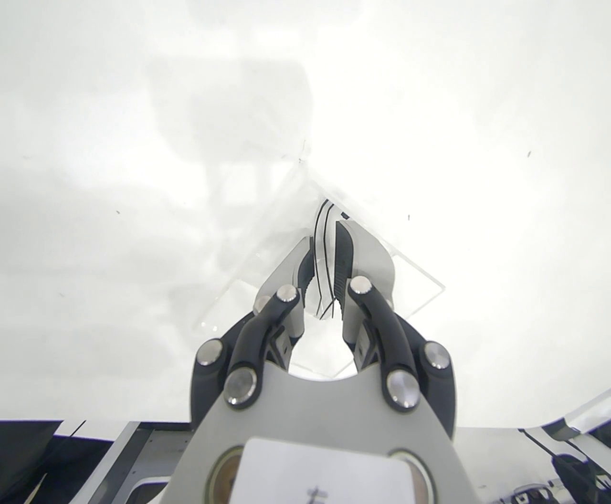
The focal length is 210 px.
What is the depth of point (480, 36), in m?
0.097
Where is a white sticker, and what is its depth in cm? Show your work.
Pixel: (277, 471)
Edges: (238, 470), (410, 470)
Size in pixels = 410 − 238 = 172 px
True size ≈ 3.6 cm
Depth = focal length × true size / size in pixels = 210 × 3.6 / 172 = 4.4 cm
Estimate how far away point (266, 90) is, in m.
0.096
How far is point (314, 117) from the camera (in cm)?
10.4
